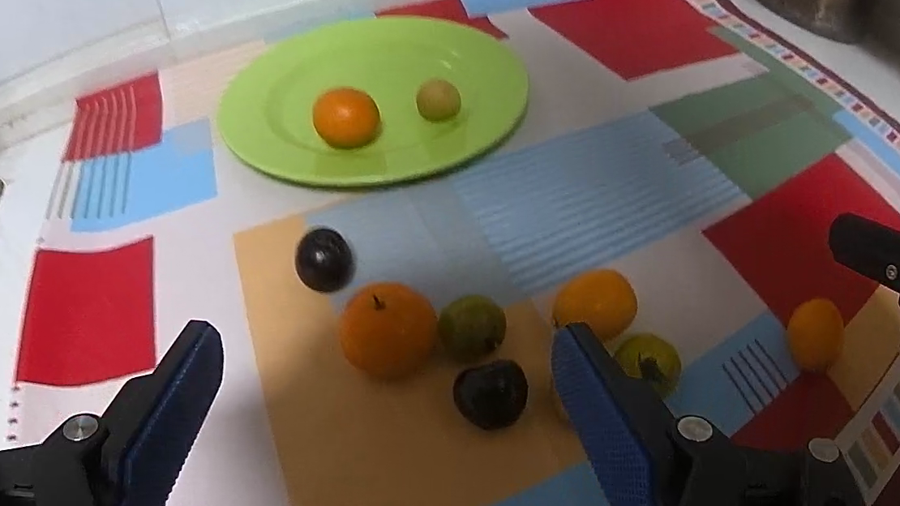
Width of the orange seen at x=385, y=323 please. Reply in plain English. It's about 3.7 cm across.
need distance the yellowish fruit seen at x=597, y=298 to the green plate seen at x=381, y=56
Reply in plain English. Just about 27.2 cm.
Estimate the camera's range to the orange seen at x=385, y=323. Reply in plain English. About 18.3 cm from the camera.
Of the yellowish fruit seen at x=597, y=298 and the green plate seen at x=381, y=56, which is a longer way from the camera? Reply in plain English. the green plate
